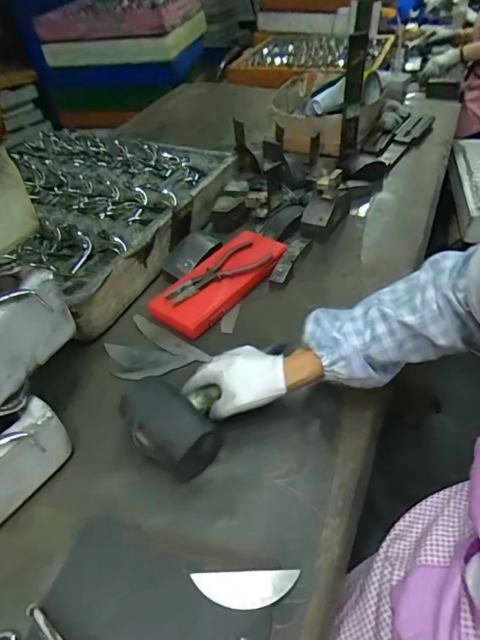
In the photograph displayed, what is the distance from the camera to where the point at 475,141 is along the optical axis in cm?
160.2

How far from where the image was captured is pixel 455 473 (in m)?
1.314

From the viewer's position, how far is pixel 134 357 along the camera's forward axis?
633 mm

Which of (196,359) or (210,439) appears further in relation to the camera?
(196,359)

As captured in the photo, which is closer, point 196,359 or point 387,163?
point 196,359

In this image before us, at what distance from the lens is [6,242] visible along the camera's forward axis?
37.8 cm

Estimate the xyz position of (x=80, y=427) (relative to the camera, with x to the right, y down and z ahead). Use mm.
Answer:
(-197, 133, 538)

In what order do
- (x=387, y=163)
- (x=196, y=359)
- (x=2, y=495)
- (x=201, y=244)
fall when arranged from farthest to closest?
1. (x=387, y=163)
2. (x=201, y=244)
3. (x=196, y=359)
4. (x=2, y=495)

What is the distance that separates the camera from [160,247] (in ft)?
2.456

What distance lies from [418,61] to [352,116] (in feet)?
3.662

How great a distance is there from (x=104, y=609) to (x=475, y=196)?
137.1 cm

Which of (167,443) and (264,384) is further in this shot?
(264,384)

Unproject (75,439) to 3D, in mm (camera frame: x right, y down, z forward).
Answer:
(-200, 145, 527)

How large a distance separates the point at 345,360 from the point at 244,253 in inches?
13.81

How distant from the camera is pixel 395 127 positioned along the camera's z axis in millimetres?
1209

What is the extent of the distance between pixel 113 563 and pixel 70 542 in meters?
0.057

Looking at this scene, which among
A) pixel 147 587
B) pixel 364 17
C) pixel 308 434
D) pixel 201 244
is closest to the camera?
pixel 147 587

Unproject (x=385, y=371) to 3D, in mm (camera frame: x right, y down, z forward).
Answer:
(180, 64, 537)

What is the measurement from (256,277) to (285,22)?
7.450 ft

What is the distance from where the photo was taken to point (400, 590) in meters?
0.416

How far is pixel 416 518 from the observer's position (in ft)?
1.554

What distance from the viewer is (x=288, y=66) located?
184.2cm

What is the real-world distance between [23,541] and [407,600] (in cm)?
38.1
